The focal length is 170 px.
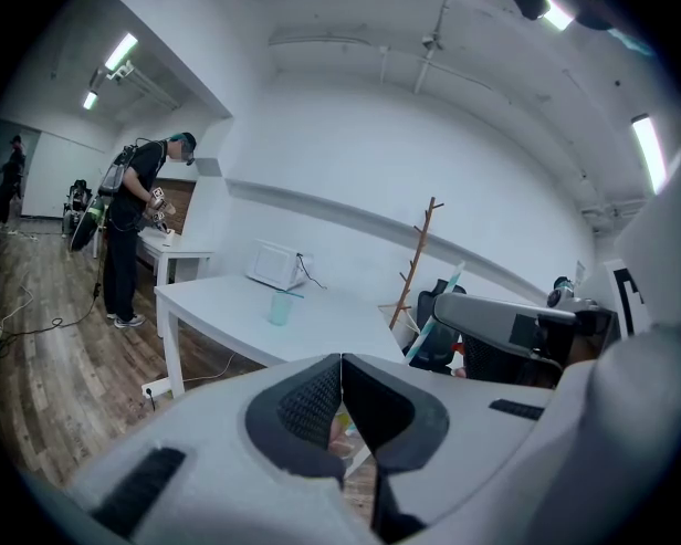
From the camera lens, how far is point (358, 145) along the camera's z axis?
1282 millimetres

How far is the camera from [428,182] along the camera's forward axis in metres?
1.270

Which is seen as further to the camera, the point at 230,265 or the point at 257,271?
the point at 230,265

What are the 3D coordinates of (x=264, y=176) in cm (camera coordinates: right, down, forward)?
(-70.6, -90.2, 135.7)

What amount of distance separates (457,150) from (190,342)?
3.003 m

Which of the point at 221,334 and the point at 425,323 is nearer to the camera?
the point at 221,334

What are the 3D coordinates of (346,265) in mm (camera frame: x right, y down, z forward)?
(54, -60, 1490)

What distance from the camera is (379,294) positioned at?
147.8 cm

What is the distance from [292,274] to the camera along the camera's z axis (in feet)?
3.157

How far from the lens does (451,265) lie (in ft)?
4.648

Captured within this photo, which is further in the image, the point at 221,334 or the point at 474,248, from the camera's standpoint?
the point at 474,248

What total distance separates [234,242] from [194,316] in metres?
1.398

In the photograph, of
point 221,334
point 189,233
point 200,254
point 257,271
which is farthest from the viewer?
point 189,233

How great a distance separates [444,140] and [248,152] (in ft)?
6.417

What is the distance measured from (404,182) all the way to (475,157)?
0.904m

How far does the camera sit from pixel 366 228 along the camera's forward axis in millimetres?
1462

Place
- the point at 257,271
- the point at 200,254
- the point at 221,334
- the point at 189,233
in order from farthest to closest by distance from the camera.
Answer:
the point at 189,233 → the point at 200,254 → the point at 257,271 → the point at 221,334

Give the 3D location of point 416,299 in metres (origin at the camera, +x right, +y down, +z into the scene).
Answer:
(0.694, 0.243, 1.445)

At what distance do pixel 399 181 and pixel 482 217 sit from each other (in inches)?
34.15

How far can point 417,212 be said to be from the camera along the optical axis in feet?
4.250

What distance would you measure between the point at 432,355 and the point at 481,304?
1540 millimetres

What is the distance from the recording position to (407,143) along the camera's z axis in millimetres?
1250

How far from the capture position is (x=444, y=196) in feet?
4.162
